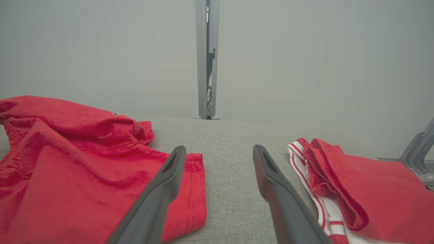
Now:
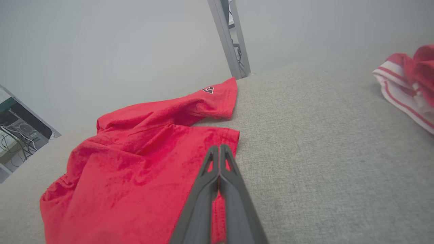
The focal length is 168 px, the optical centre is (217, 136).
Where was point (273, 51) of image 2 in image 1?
[236, 105]
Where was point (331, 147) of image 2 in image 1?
[249, 187]
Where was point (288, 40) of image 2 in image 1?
[249, 100]
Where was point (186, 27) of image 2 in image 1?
[172, 61]
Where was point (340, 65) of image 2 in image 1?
[274, 134]
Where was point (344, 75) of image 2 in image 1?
[273, 141]
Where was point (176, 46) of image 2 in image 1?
[158, 71]
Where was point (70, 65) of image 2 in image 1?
[42, 46]
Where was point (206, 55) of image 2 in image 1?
[182, 88]
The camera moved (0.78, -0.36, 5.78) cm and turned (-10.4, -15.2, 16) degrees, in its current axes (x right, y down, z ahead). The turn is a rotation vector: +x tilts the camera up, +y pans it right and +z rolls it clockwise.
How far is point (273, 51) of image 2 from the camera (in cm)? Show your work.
Same point in image 1: (236, 105)
Lens distortion: small
Without the rotation = (236, 105) rotated by (10.4, 15.2, -16) degrees = (270, 58)
Disparity in y = 58 - 51 = 7 px, too small to triangulate
Estimated depth: about 55.6 cm
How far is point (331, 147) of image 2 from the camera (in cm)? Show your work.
Same point in image 1: (249, 187)
Lens distortion: small
Without the rotation = (249, 187) rotated by (10.4, 15.2, -16) degrees = (306, 141)
Disparity in x = 306 - 331 = -25 px
Pixels from centre = 306 - 217 = 89 px
Depth = (focal length * move right - pixels from centre * move ahead) / disparity = (168 * 0.78 - 89 * 5.78) / (-25) = (131.04 - 514.42) / (-25) = -383.38 / (-25) = 15.3 cm
